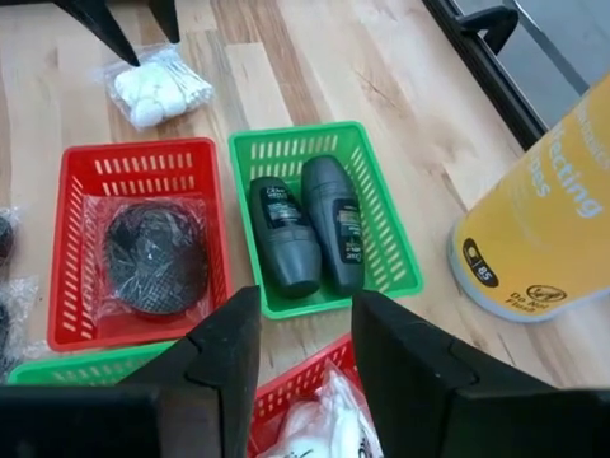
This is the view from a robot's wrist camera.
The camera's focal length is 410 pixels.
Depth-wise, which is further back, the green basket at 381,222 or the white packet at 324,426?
The green basket.
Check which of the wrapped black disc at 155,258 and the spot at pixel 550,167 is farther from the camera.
The wrapped black disc at 155,258.
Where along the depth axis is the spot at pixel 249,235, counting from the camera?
Approximately 28.5 cm.
